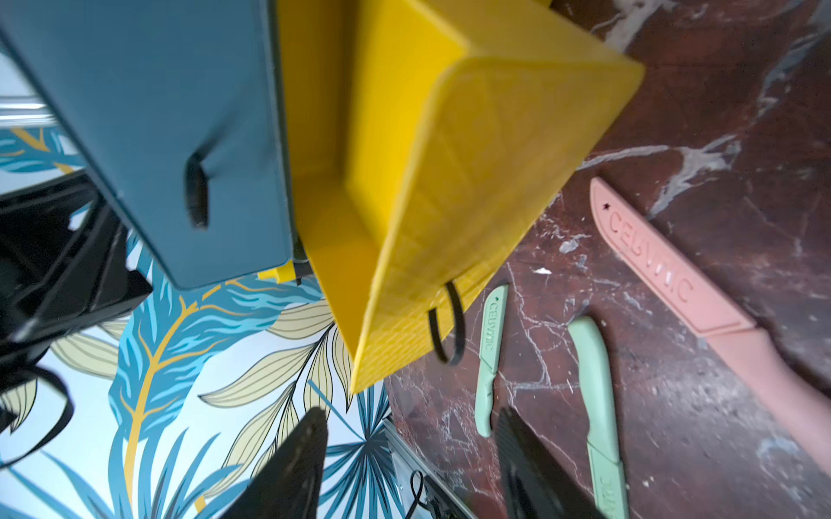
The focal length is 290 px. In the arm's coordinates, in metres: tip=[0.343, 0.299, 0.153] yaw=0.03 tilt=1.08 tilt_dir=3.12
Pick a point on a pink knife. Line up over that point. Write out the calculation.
Pink knife: at (699, 303)
Spot straight below the gripper: (643, 303)
Error right in the picture ≈ 0.021 m
Error up in the picture ≈ 0.014 m
Picture right, in the arm's axes = (cos(yaw), sin(yaw)) = (cos(0.03), sin(0.03)) = (1.000, 0.030)
Picture up, in the arm's axes = (-sin(yaw), cos(yaw)) = (-0.030, 1.000)
Move = error right * picture right + error up * picture up = 0.021 * (1.000, 0.030) + 0.014 * (-0.030, 1.000) = (0.021, 0.015) m
Target = tip + move = (0.343, 0.299) + (0.021, 0.015) = (0.364, 0.314) m
Length of the move = sqrt(0.021^2 + 0.015^2) = 0.026 m
Lined up before the move (within 0.02 m)? 0.026 >= 0.02, so no
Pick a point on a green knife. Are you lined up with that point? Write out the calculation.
Green knife: at (595, 377)
Spot straight below the gripper: (643, 303)
Error right in the picture ≈ -0.007 m
Error up in the picture ≈ -0.051 m
Picture right, in the arm's axes = (cos(yaw), sin(yaw)) = (cos(0.03), sin(0.03)) = (1.000, 0.030)
Picture up, in the arm's axes = (-sin(yaw), cos(yaw)) = (-0.030, 1.000)
Move = error right * picture right + error up * picture up = -0.007 * (1.000, 0.030) + (-0.051) * (-0.030, 1.000) = (-0.005, -0.051) m
Target = tip + move = (0.343, 0.299) + (-0.005, -0.051) = (0.338, 0.248) m
Length of the move = sqrt((-0.005)^2 + (-0.051)^2) = 0.051 m
Lined up (within 0.02 m)? 0.051 >= 0.02, so no
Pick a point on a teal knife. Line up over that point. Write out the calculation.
Teal knife: at (494, 303)
Spot straight below the gripper: (643, 303)
Error right in the picture ≈ -0.097 m
Error up in the picture ≈ -0.053 m
Picture right, in the arm's axes = (cos(yaw), sin(yaw)) = (cos(0.03), sin(0.03)) = (1.000, 0.030)
Picture up, in the arm's axes = (-sin(yaw), cos(yaw)) = (-0.030, 1.000)
Move = error right * picture right + error up * picture up = -0.097 * (1.000, 0.030) + (-0.053) * (-0.030, 1.000) = (-0.095, -0.056) m
Target = tip + move = (0.343, 0.299) + (-0.095, -0.056) = (0.248, 0.243) m
Length of the move = sqrt((-0.095)^2 + (-0.056)^2) = 0.110 m
Lined up before the move (within 0.02 m)? 0.110 >= 0.02, so no
